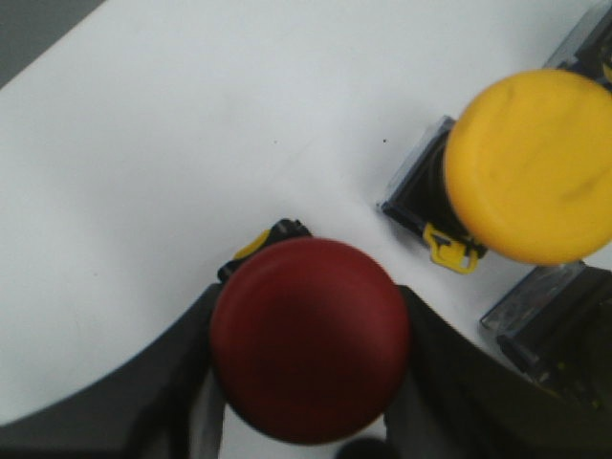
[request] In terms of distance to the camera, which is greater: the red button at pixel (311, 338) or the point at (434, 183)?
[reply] It would be the point at (434, 183).
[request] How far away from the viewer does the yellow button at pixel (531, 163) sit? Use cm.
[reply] Looks like 9.0 cm.
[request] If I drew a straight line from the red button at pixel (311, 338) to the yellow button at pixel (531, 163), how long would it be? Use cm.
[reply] 5.4 cm
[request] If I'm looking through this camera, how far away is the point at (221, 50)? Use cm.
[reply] That's 16.4 cm.
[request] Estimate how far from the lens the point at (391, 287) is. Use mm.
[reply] About 98 mm from the camera.
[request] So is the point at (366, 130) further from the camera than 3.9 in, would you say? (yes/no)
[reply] yes
